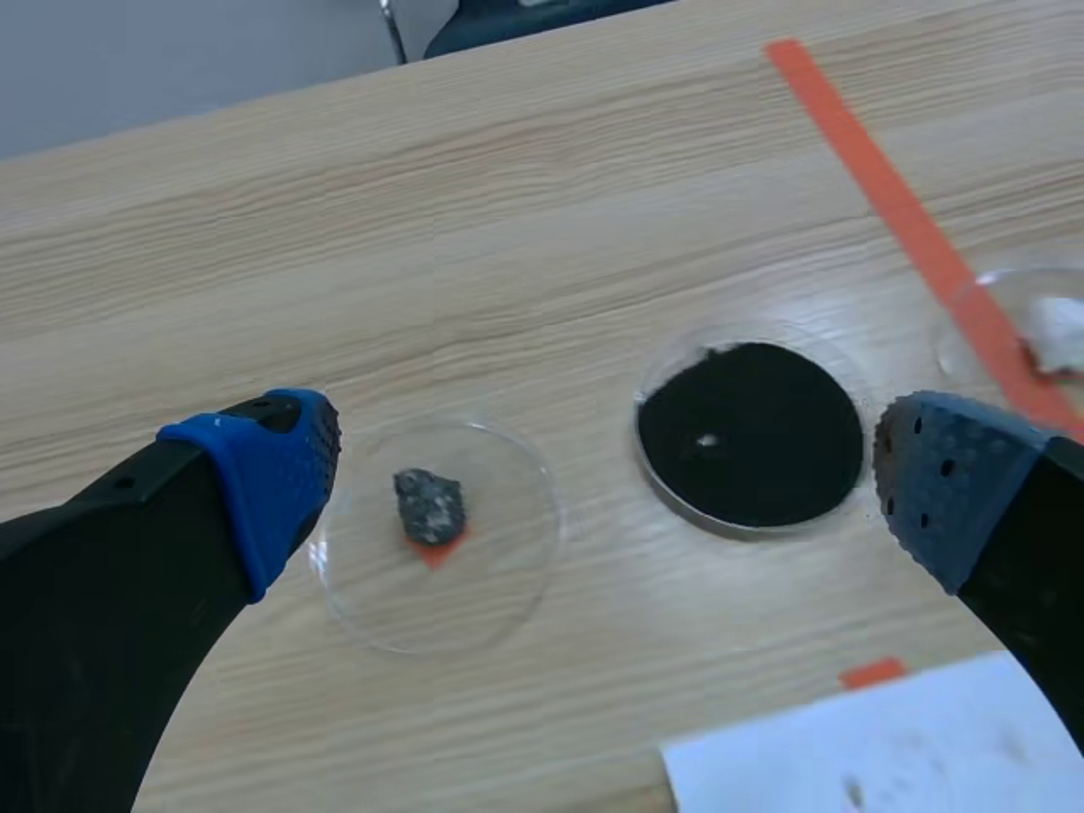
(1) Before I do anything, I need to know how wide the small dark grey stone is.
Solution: 24 mm
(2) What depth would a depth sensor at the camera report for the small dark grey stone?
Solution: 237 mm
